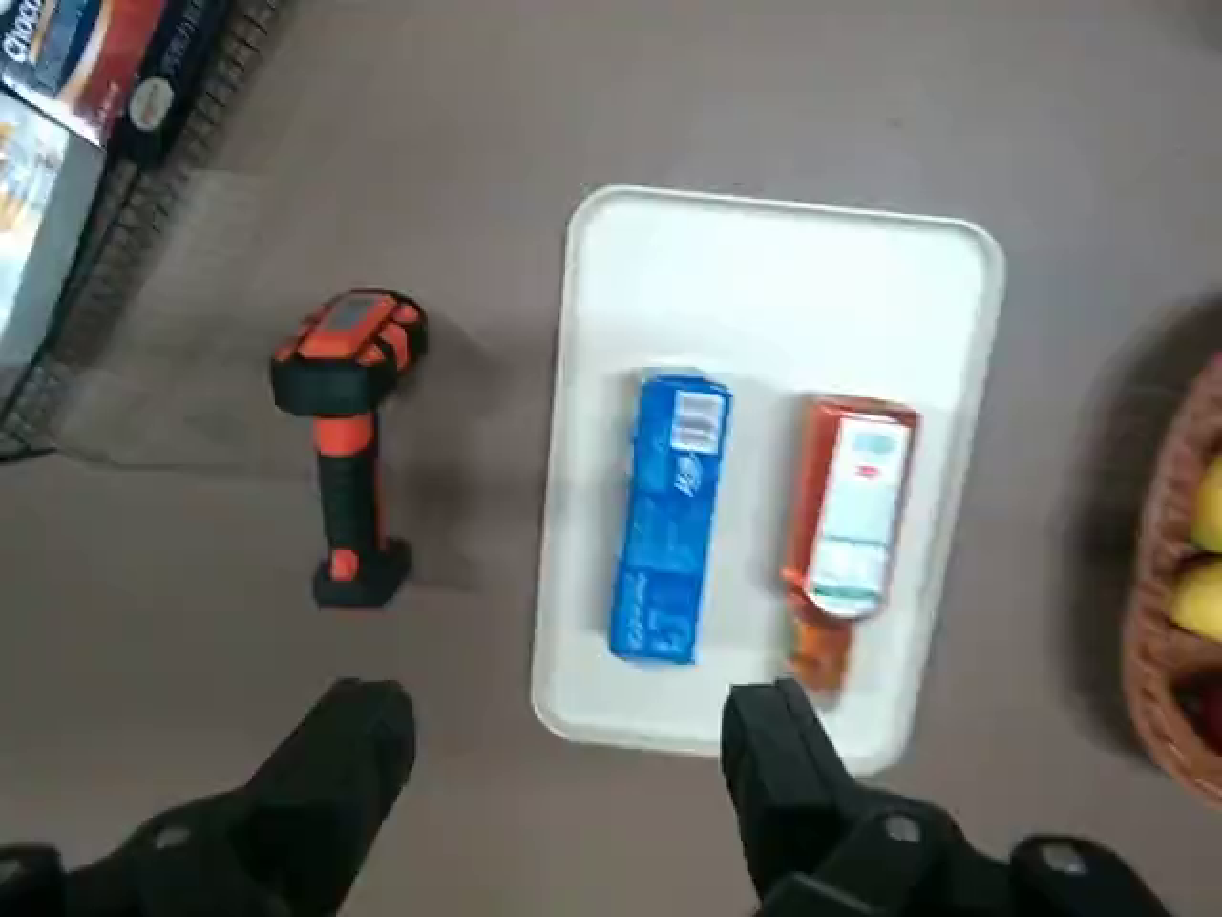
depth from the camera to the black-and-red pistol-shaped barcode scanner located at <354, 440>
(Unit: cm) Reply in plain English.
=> The distance from the camera to the black-and-red pistol-shaped barcode scanner located at <354, 440> is 42 centimeters.
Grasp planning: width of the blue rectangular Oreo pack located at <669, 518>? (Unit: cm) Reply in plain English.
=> The blue rectangular Oreo pack located at <669, 518> has a width of 5 centimeters.
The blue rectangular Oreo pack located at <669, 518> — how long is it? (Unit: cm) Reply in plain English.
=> The maximum extent of the blue rectangular Oreo pack located at <669, 518> is roughly 18 centimeters.
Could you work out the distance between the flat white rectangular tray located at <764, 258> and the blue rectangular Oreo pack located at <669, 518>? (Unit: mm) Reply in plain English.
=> The 3D distance between the flat white rectangular tray located at <764, 258> and the blue rectangular Oreo pack located at <669, 518> comes to 171 millimeters.
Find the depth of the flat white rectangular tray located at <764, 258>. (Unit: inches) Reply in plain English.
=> The depth of the flat white rectangular tray located at <764, 258> is 18 inches.
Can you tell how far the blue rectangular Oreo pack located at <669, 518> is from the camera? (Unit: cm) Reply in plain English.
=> The range from the camera to the blue rectangular Oreo pack located at <669, 518> is 44 centimeters.
